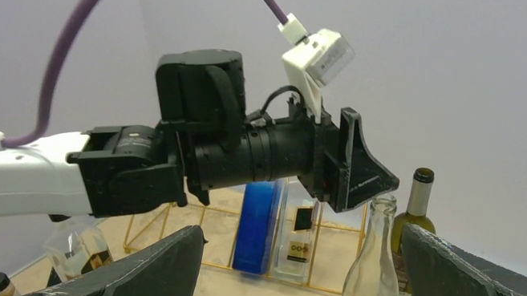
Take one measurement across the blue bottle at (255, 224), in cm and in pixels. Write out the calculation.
Physical size ≈ 7.2 cm
Endpoints: (239, 222), (273, 228)
Size in the image = √((273 - 239)² + (228 - 222)²) = 35 px
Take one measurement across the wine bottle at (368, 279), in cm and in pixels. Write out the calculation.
Physical size ≈ 7.0 cm
Endpoints: (345, 277), (396, 283)
Size in the image = √((396 - 345)² + (283 - 277)²) = 51 px
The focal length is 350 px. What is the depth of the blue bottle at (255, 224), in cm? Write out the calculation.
Depth = focal length × physical size / size in the image = 350 × 7.2 / 35 = 72.0 cm
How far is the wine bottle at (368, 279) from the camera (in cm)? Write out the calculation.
Depth = focal length × physical size / size in the image = 350 × 7.0 / 51 = 48.0 cm
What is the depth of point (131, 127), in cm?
31.3
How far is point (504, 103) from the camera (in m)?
0.616
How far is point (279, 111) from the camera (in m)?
0.759
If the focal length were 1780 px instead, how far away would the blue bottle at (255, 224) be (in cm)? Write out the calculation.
Depth = focal length × physical size / size in the image = 1780 × 7.2 / 35 = 366.2 cm
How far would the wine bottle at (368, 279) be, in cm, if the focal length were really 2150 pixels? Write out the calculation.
Depth = focal length × physical size / size in the image = 2150 × 7.0 / 51 = 295.1 cm
